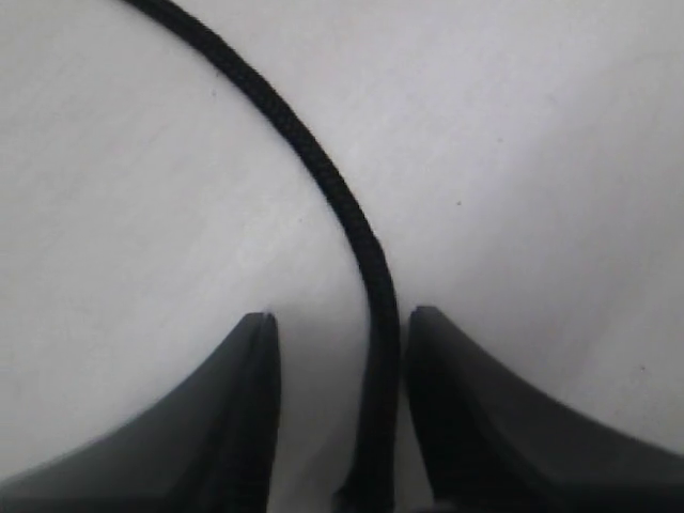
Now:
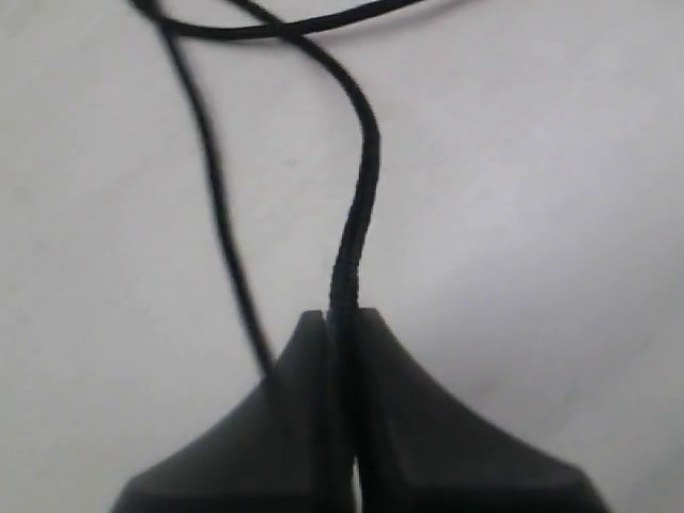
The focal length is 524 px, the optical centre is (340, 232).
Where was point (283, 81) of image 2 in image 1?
out of view
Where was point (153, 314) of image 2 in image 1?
out of view
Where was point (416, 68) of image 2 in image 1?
out of view
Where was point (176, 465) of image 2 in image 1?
on the gripper
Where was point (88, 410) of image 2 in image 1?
out of view
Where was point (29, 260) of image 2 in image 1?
out of view
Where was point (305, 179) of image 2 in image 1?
out of view
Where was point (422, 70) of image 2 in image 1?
out of view
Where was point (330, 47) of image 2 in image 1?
out of view
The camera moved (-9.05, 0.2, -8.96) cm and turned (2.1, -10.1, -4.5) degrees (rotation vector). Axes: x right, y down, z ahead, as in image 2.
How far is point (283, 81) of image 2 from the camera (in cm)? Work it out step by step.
Same point in image 1: out of view, so can't triangulate
Depth by eye: about 26.0 cm
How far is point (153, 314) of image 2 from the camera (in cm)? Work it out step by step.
Same point in image 1: out of view, so can't triangulate
Depth by eye: about 25.2 cm
